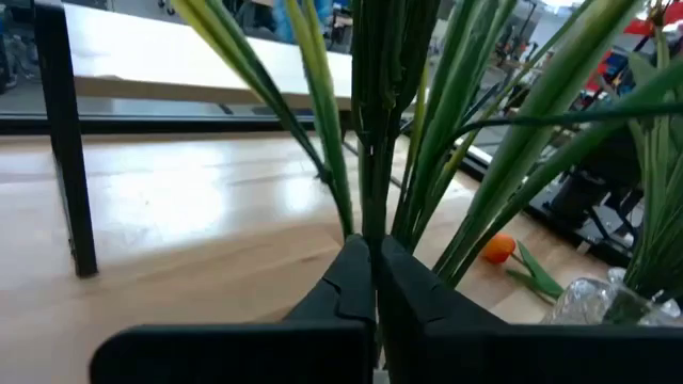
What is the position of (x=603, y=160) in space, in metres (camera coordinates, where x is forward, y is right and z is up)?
(0.480, 0.365, 0.048)

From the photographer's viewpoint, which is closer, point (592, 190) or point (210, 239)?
point (210, 239)

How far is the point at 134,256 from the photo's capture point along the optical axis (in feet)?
0.906

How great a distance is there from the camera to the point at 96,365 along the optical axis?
0.115ft

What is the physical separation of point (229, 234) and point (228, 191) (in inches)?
2.95

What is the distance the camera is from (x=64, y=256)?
257 mm

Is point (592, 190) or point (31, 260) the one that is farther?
point (592, 190)

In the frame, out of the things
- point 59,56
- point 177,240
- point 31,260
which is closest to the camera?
point 59,56

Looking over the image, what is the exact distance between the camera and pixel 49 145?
1.200 ft

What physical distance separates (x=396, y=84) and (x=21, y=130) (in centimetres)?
44.8

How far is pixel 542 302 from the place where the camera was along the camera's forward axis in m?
0.380

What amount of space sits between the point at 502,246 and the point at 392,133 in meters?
0.359

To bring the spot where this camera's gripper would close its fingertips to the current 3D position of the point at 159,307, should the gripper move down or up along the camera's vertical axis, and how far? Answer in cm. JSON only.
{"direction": "down", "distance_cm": 6.2}

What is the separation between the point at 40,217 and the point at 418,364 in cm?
34.3

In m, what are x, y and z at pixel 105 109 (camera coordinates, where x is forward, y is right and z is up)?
(0.428, -0.298, 0.107)

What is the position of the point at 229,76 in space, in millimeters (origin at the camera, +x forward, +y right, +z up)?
(255, -84, 88)

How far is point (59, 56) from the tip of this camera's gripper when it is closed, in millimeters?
185

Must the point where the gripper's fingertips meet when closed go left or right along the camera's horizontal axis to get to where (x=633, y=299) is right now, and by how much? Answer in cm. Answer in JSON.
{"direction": "right", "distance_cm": 14.8}

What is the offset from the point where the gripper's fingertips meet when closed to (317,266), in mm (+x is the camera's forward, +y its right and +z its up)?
(220, -35, -49)

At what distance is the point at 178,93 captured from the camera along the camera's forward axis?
8.50 inches

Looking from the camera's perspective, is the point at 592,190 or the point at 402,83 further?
the point at 592,190

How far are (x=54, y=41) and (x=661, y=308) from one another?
0.337 m

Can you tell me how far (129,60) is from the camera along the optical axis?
0.728 feet

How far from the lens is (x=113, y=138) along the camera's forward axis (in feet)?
1.365

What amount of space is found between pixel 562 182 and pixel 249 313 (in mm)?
537

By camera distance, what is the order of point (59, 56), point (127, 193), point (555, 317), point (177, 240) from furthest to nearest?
1. point (127, 193)
2. point (177, 240)
3. point (555, 317)
4. point (59, 56)

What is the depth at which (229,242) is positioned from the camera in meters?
0.322
